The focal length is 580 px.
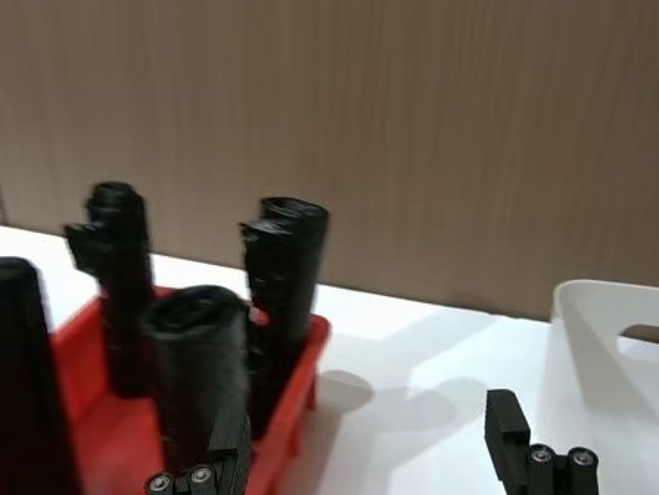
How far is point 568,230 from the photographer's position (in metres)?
0.512

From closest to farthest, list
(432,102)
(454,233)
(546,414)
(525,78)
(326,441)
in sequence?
(546,414), (326,441), (525,78), (432,102), (454,233)

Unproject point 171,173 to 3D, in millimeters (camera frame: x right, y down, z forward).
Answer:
(-161, -77, 602)

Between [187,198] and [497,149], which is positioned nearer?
[497,149]

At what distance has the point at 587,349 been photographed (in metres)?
0.416

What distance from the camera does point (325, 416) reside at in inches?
17.28

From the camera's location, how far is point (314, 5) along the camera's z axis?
48.7 centimetres

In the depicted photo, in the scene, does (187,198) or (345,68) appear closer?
(345,68)

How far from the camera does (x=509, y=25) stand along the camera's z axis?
0.451 metres

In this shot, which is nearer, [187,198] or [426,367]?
[426,367]

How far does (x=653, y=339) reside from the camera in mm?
532

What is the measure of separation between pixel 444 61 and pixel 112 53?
12.49 inches

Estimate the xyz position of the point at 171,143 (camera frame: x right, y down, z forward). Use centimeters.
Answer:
(-15.8, -10.5, 58.7)

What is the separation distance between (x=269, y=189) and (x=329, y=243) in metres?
0.081

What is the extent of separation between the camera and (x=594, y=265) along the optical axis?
52.0 cm

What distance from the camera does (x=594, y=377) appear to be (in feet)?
1.390

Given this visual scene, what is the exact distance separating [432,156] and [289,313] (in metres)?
0.222

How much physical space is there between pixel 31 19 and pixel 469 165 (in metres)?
0.445

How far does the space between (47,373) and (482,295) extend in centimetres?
39.3

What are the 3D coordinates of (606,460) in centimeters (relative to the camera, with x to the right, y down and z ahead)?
(19.7, 15.1, 40.5)

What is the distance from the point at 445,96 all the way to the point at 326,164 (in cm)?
12.8

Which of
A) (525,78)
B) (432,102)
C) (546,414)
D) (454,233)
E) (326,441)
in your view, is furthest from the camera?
(454,233)

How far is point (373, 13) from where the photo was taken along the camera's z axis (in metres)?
0.477
